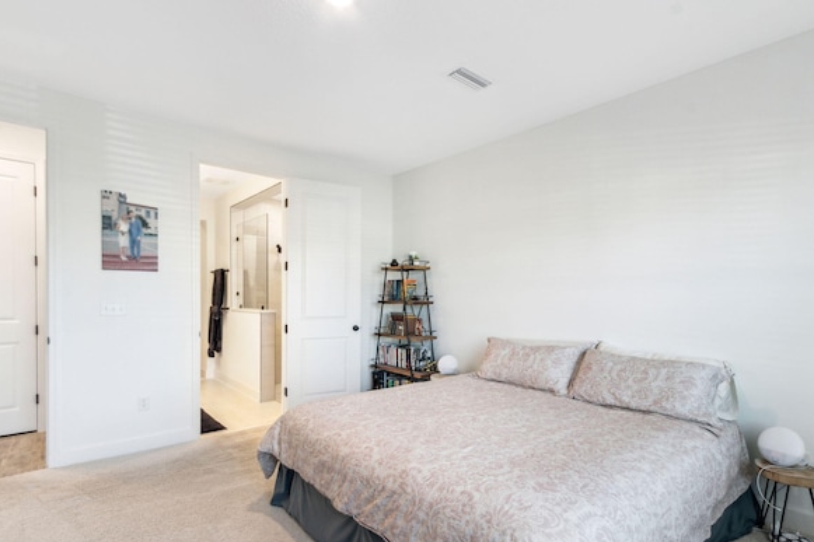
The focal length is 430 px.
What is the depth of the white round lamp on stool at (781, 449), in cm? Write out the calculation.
Opposite edges: (757, 446), (805, 446)
Physical span parallel to the image plane ≈ 23.4 cm
Span in pixels = 805 − 757 = 48 px
Distance = focal length × physical span / span in pixels = 430 × 23.4 / 48 = 209.6 cm
